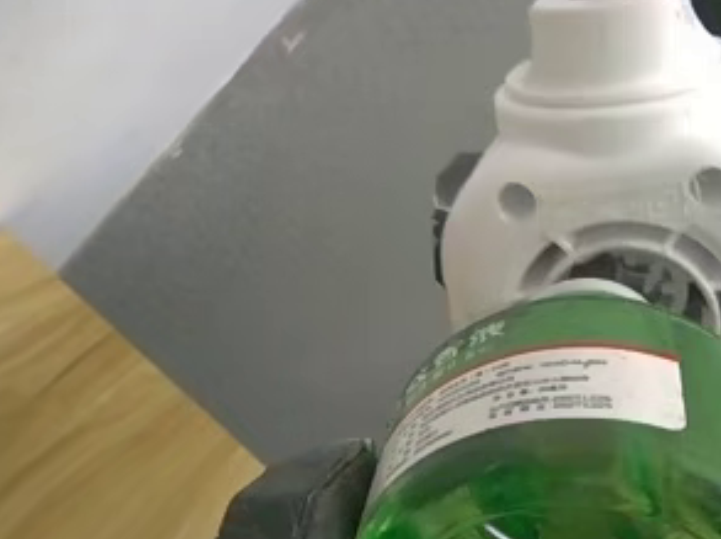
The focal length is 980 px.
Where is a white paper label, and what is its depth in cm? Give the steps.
Position in the image: (628, 385)
Opposite edges: (393, 434), (680, 374)
Size in pixels = √((680 − 393)² + (434 − 374)²) = 293 px
Actual size ≈ 2.9 cm
Depth = focal length × actual size / size in pixels = 980 × 2.9 / 293 = 9.7 cm
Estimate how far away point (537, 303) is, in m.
0.105
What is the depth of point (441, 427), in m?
0.091
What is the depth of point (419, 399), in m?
0.100
